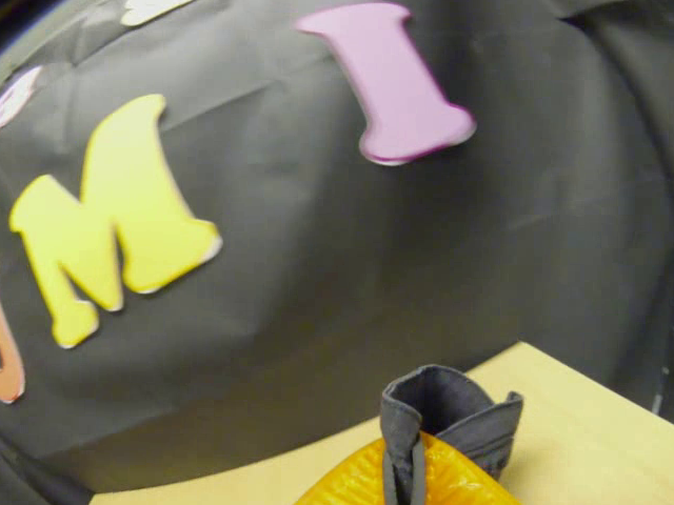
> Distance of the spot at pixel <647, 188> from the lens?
0.456 metres.
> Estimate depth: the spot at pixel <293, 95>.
0.407 metres.
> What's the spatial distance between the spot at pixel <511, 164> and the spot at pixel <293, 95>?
0.325 metres.
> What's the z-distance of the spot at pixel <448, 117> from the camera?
0.416 metres.
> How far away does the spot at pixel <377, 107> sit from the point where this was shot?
0.412 metres.
